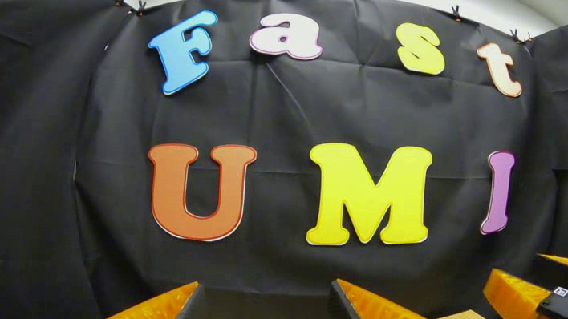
Find the depth of point (359, 255). Answer in inches. 20.3
depth from camera for point (300, 251)
Answer in inches. 20.7
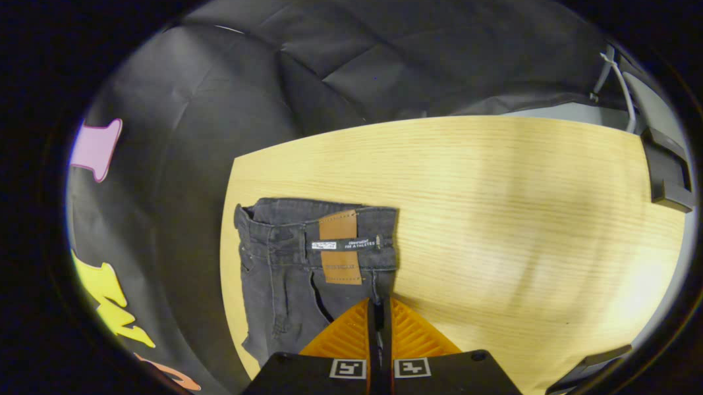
Find the depth of the pale wooden table at (516, 234). Answer in inches. 3.6
depth from camera for the black cloth wall at (351, 56)
Answer in inches. 20.9
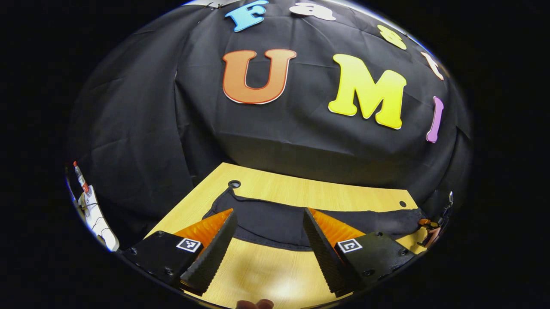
Find the depth of the jeans at (275, 223). Answer in inches. 14.6
depth from camera for point (321, 199)
Answer in inches. 19.7
